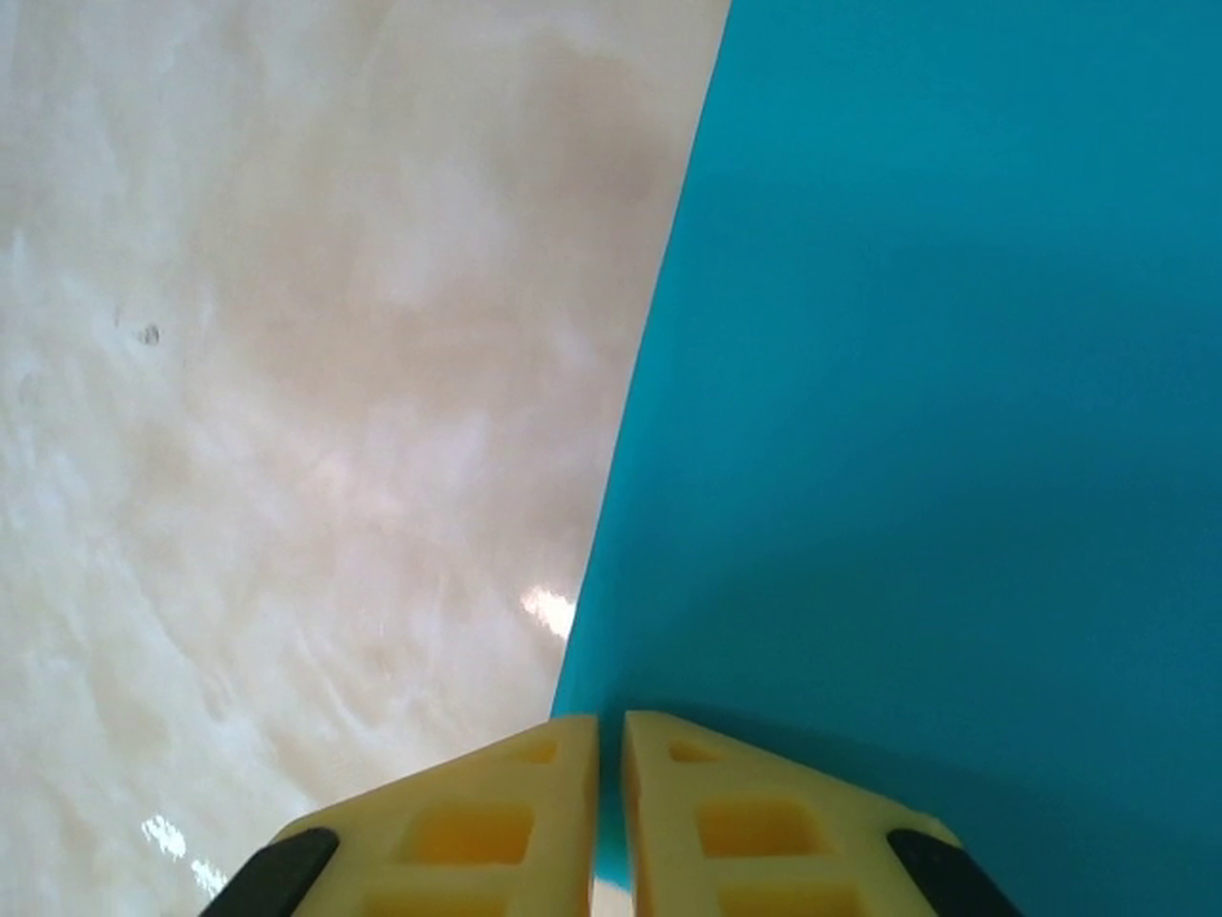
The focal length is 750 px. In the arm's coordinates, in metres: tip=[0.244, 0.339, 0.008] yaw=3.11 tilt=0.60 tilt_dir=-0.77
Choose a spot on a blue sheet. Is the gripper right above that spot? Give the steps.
Blue sheet: pixel (909, 535)
Spot straight below the gripper: (624, 744)
Gap right in the picture ~ 0.033 m
Gap up in the picture ~ 0.029 m
Picture right, in the arm's axes = (cos(yaw), sin(yaw)) = (cos(3.11), sin(3.11)) = (-1.000, 0.032)
Picture up, in the arm's axes = (-sin(yaw), cos(yaw)) = (-0.032, -1.000)
Move = gap right * picture right + gap up * picture up = 0.033 * (-1.000, 0.032) + 0.029 * (-0.032, -1.000) = (-0.034, -0.028) m
Goal = tip + move = (0.244, 0.339) + (-0.034, -0.028) = (0.210, 0.311) m
Distance to move = sqrt((-0.034)**2 + (-0.028)**2) = 0.044 m
Lined up (within 0.02 m)? 0.044 >= 0.02, so no
